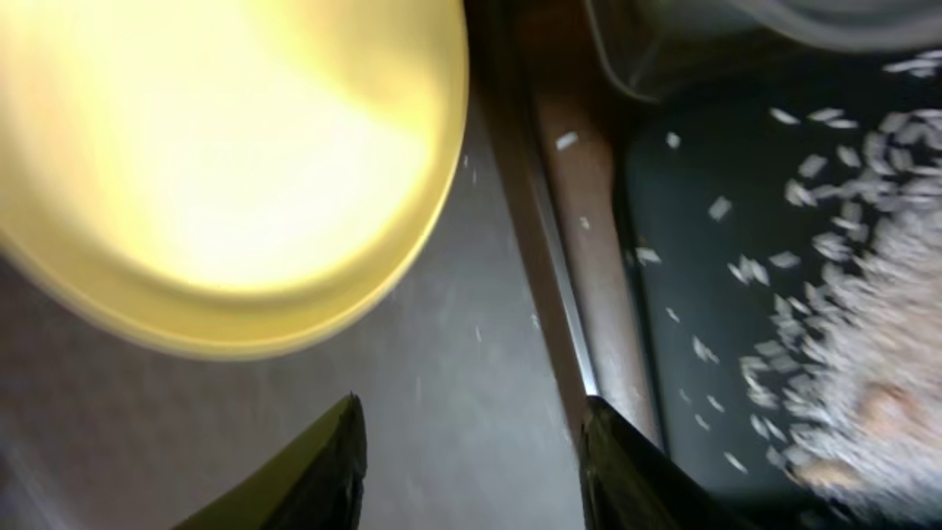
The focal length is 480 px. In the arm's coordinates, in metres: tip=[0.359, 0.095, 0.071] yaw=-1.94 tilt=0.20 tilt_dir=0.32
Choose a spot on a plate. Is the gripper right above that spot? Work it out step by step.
Plate: pixel (233, 130)
Where the gripper would land: (496, 297)
Gap right in the image: about -0.093 m
Gap up in the image: about 0.058 m
Image right, in the arm's axes = (cos(yaw), sin(yaw)) = (cos(-1.94), sin(-1.94)) = (-0.361, -0.933)
Image up, in the arm's axes = (-sin(yaw), cos(yaw)) = (0.933, -0.361)
Move = gap right * image right + gap up * image up = -0.093 * (-0.361, -0.933) + 0.058 * (0.933, -0.361) = (0.088, 0.066) m
Goal = tip + move = (0.359, 0.095) + (0.088, 0.066) = (0.447, 0.161) m
Distance to move = sqrt(0.088^2 + 0.066^2) = 0.110 m
Lined up (within 0.02 m)? 0.110 >= 0.02, so no
